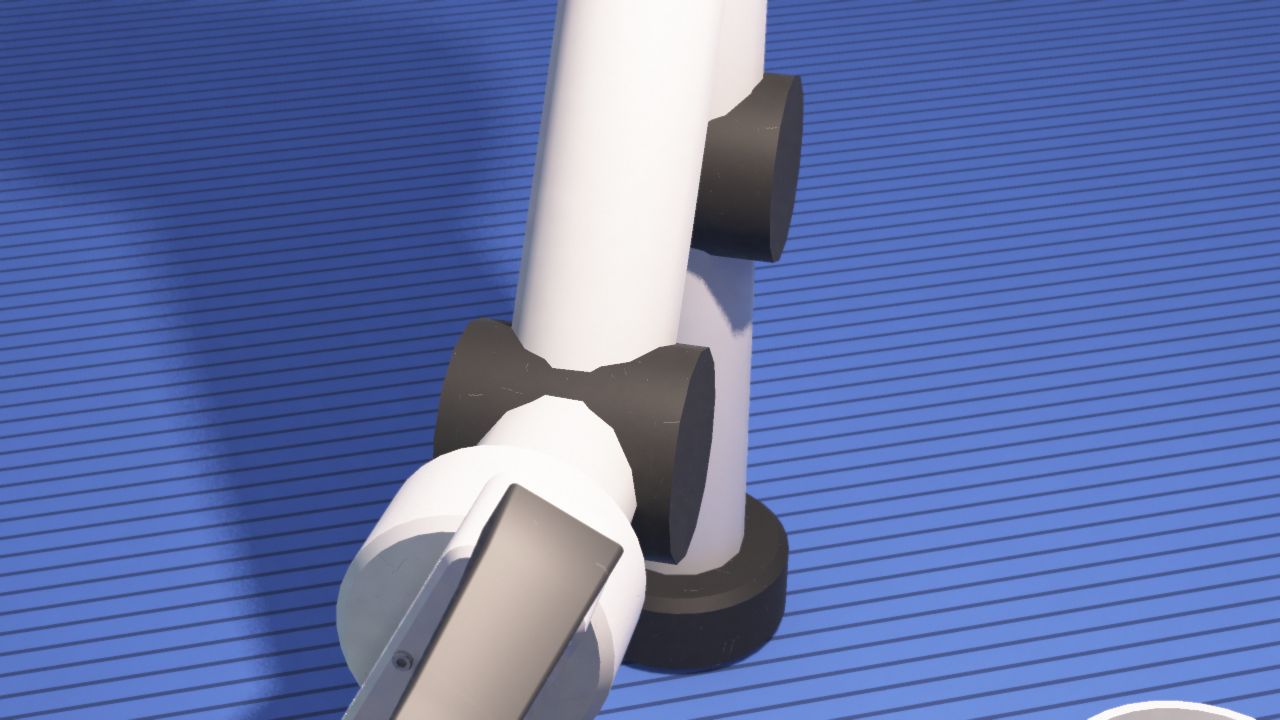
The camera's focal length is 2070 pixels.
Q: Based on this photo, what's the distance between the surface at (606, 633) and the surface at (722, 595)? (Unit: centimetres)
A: 26.4 cm
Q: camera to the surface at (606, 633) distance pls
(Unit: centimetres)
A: 51.1 cm
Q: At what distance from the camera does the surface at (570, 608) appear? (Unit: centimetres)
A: 42.4 cm
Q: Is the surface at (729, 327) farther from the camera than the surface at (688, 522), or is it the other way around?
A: the surface at (729, 327)
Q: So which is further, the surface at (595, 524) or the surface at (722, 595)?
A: the surface at (722, 595)
